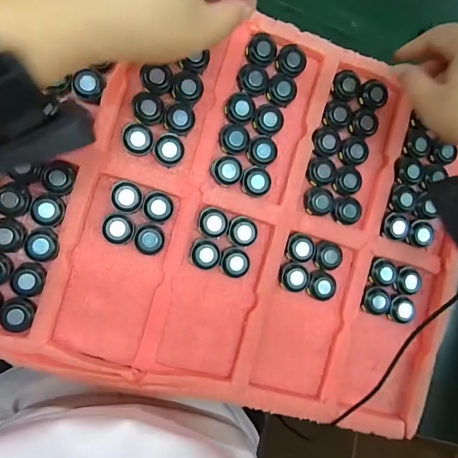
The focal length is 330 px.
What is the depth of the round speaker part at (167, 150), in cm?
31.9
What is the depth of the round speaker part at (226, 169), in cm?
32.7
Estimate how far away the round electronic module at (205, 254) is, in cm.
32.7
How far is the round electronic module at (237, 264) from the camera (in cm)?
33.4
